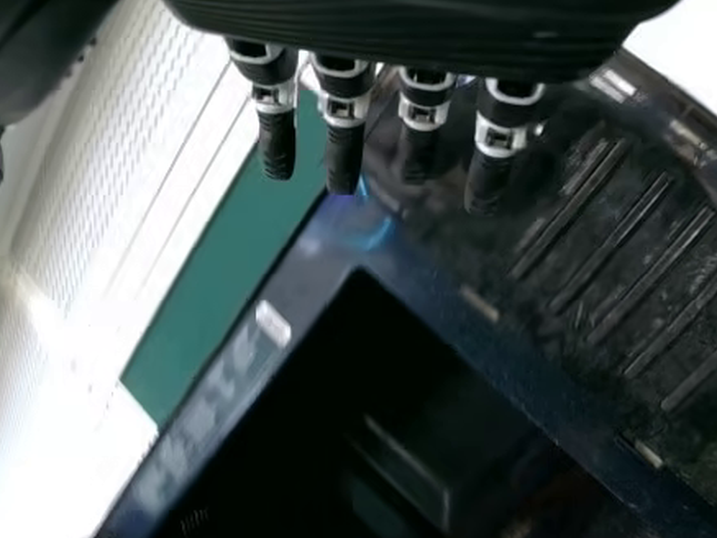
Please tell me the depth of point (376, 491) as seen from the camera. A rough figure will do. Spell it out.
Fifty-five centimetres.
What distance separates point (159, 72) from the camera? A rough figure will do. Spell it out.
Seventy-four centimetres.
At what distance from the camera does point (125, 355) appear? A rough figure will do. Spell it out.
Eighty-seven centimetres.
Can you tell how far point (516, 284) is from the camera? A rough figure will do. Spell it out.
Twenty centimetres.
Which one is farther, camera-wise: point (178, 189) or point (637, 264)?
Point (178, 189).
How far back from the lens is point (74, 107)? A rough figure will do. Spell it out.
Eighty-one centimetres.
